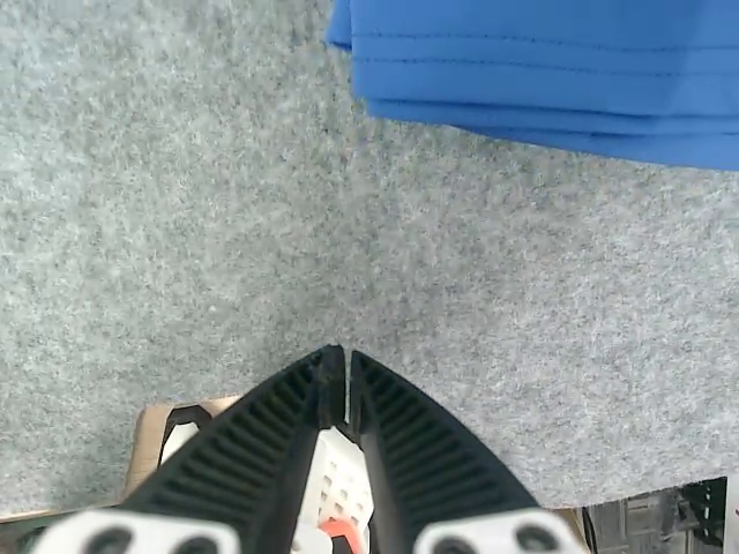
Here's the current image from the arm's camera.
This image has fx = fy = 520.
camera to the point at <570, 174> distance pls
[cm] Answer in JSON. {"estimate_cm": 20.0}
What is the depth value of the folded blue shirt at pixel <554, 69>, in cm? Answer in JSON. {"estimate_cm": 14.5}
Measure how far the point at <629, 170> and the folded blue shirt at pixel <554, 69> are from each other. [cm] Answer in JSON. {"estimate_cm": 7.4}
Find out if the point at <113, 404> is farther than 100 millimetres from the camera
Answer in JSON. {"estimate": true}
